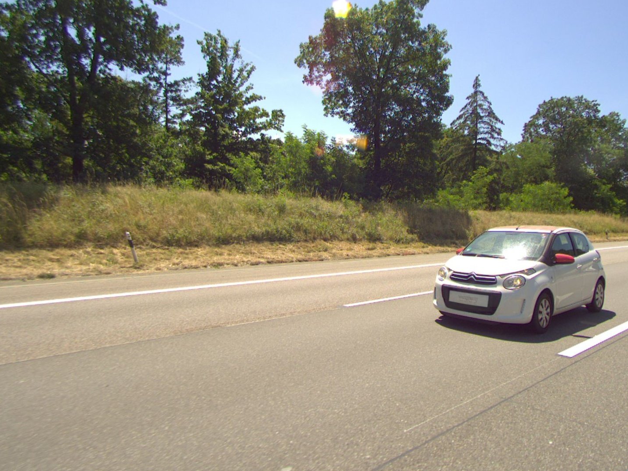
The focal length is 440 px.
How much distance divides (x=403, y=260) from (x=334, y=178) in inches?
404

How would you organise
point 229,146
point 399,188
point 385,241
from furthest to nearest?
point 399,188
point 229,146
point 385,241

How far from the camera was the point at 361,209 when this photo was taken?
24.6 meters

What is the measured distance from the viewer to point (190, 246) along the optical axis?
52.3ft

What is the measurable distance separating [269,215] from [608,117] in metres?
61.2

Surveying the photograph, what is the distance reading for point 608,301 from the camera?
7740 mm

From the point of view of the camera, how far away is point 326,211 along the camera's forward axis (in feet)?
73.8

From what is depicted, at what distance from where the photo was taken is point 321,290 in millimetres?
9522

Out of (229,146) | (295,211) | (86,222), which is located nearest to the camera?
(86,222)

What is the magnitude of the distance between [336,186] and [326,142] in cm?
301

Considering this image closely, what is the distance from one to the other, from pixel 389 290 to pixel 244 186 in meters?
16.6

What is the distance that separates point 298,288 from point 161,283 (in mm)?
3465

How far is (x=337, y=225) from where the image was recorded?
21615 millimetres

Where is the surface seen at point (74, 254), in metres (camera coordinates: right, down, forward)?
(-7.25, 0.56, 13.28)

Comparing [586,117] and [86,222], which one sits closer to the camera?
[86,222]

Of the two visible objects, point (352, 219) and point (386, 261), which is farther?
point (352, 219)

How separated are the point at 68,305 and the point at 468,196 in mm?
33528

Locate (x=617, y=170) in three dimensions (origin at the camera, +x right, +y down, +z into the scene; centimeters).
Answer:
(5232, -1074, 7463)

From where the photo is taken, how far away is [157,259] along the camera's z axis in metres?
14.3

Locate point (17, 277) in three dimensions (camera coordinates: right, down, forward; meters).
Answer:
(-7.54, 1.02, 11.19)

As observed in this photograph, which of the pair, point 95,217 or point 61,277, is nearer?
point 61,277

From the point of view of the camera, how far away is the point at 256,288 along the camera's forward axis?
9814 mm

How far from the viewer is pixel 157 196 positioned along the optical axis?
57.9 feet
